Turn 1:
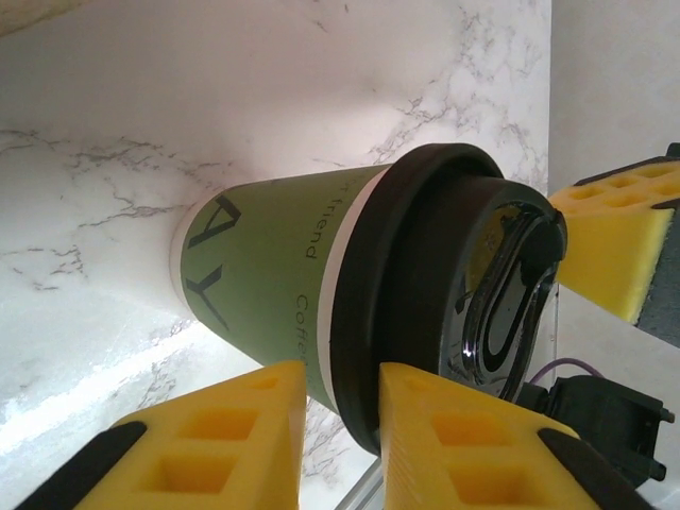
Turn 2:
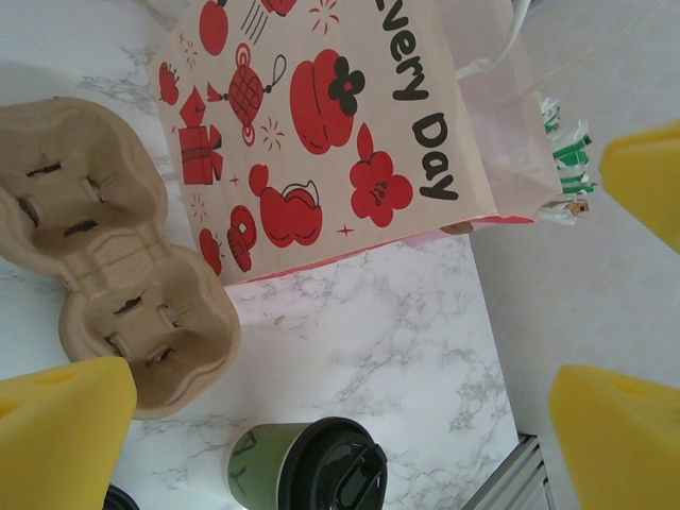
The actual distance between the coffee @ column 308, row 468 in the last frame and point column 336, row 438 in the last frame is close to 2.7 centimetres.
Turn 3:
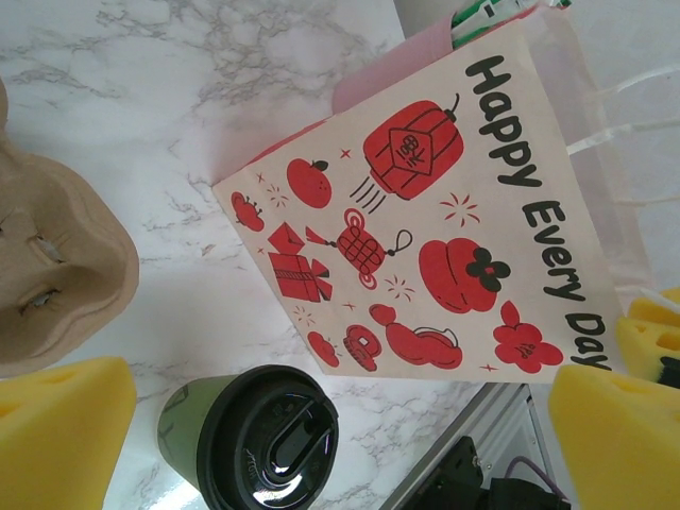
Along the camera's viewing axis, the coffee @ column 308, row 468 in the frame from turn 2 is 26.6 centimetres out.
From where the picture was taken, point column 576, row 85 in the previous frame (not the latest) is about 63.5 centimetres away.
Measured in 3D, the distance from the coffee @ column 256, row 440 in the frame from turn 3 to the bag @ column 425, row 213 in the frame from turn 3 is 15.7 centimetres.
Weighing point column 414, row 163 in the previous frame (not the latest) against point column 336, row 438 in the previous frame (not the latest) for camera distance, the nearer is point column 414, row 163 in the previous frame (not the latest).
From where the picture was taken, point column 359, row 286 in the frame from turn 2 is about 50.0 centimetres away.
